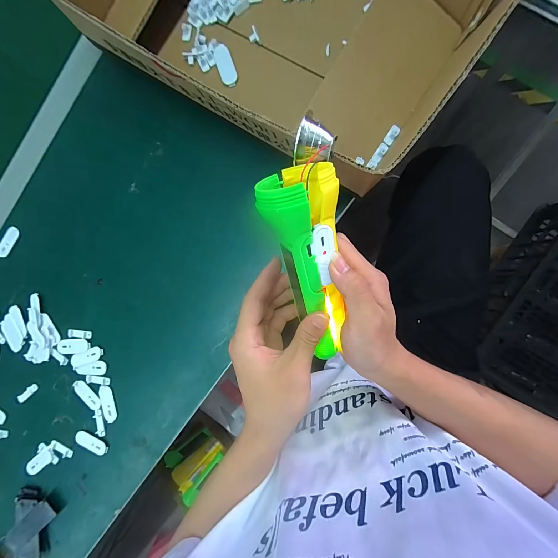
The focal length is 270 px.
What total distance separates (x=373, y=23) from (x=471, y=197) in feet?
0.85

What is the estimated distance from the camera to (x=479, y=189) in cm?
39.5

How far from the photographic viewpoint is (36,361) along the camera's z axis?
0.39 metres

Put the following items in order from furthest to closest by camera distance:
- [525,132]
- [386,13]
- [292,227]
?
1. [525,132]
2. [386,13]
3. [292,227]

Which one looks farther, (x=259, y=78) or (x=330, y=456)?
(x=259, y=78)

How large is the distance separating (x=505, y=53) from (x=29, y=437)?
1.56m

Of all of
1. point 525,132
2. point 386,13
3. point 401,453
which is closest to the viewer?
point 401,453

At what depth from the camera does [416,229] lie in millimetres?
402

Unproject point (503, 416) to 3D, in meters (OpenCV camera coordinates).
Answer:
(0.197, 0.120, 0.235)

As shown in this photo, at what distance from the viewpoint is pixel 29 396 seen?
398 millimetres

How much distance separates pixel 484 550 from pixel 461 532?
0.036ft

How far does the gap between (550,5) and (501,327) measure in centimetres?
55.8

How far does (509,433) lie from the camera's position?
0.766 ft

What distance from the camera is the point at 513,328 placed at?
613 millimetres

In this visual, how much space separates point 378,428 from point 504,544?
10.0 cm

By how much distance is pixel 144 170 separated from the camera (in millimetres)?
363

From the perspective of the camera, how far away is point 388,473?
8.07 inches

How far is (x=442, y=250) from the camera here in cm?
38.5

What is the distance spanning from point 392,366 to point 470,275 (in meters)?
0.25

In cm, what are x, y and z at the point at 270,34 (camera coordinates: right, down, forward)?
(-1.0, -29.4, 32.3)

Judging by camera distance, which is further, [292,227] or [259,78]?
[259,78]

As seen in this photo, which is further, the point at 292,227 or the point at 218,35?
the point at 218,35

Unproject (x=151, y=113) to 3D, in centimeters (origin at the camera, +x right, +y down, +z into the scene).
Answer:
(-16.8, -21.9, 35.5)
